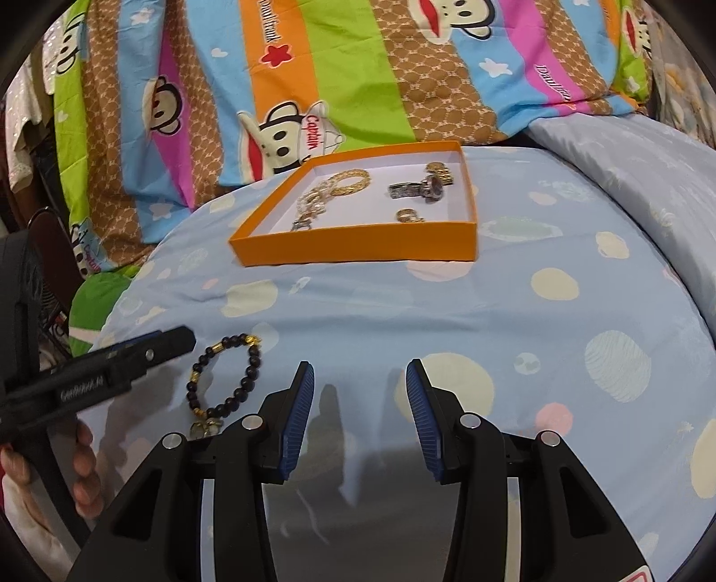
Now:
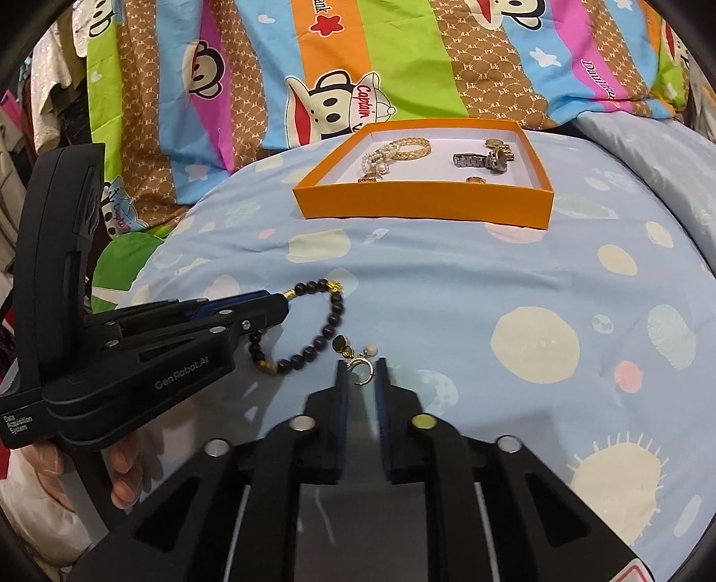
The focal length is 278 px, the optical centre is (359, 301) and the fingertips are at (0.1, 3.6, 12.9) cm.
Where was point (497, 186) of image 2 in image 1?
[414, 225]
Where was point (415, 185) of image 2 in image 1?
[338, 231]
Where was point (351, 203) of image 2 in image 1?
[281, 251]
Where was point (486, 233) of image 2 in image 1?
[407, 274]
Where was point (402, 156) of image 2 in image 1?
[340, 191]
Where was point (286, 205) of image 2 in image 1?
[229, 252]
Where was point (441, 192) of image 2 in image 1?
[363, 235]
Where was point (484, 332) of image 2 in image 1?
[388, 384]
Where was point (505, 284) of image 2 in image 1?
[416, 330]
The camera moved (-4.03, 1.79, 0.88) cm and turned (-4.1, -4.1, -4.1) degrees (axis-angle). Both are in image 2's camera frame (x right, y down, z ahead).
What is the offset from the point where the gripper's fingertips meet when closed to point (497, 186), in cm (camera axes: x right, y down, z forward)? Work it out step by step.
Match in image 1: (414, 225)
Lens distortion: too large to triangulate
Depth ≈ 15.5 cm
Right of the camera ≈ 9.1 cm
Down from the camera ≈ -7.5 cm
Offset = (right, down, depth) - fingertips = (9.1, -7.5, 15.5) - (0.1, 3.6, 12.9) = (9.0, -11.1, 2.6) cm
Would closing now pinch that exact spot? no
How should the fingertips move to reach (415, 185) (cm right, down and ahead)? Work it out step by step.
Match in image 1: (338, 231)
Lens distortion: too large to triangulate
Depth ≈ 17.8 cm
Right of the camera ≈ 3.9 cm
Down from the camera ≈ -8.0 cm
Offset = (right, down, depth) - fingertips = (3.9, -8.0, 17.8) - (0.1, 3.6, 12.9) = (3.8, -11.6, 4.9) cm
Would closing now pinch that exact spot? no
